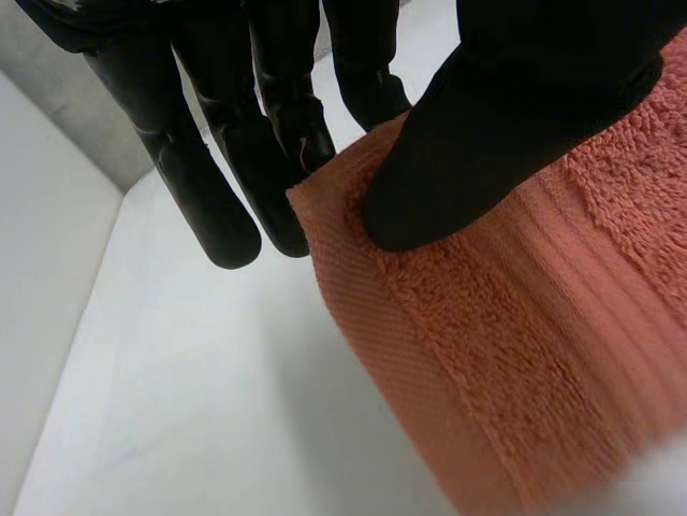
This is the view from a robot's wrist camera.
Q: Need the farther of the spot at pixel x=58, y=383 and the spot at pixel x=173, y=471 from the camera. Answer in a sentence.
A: The spot at pixel x=58, y=383 is the more distant one.
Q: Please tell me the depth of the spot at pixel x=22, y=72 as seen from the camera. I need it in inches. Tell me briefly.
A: Around 22.1 inches.
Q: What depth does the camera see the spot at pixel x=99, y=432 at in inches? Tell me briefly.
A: Maybe 11.2 inches.
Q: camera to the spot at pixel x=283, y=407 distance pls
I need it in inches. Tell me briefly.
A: Looks like 9.0 inches.
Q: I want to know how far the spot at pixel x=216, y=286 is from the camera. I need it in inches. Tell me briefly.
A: 13.3 inches.
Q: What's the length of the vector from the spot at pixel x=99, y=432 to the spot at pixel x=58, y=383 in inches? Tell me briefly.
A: About 4.1 inches apart.
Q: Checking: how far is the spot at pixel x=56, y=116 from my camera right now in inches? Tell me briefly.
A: Somewhere near 23.6 inches.
